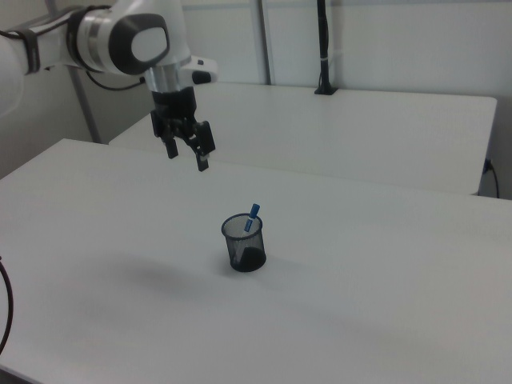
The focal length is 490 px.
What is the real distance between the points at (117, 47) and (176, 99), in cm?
16.4
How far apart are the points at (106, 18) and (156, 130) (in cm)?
28.4
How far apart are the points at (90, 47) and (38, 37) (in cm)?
7.6
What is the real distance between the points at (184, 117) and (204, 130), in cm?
4.4
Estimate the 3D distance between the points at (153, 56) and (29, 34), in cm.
17.8
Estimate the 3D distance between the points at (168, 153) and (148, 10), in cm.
31.1
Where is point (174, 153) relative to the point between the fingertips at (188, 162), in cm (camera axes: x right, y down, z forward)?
-3.1, -2.1, 2.4
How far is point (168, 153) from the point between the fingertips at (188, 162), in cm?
4.8
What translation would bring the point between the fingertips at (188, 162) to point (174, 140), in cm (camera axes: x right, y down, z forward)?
-3.1, -4.6, 1.1
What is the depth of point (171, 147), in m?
0.982
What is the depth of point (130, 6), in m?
0.729
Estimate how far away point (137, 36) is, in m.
0.719
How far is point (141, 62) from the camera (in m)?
0.737
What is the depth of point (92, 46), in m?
0.729
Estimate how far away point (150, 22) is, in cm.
73.6
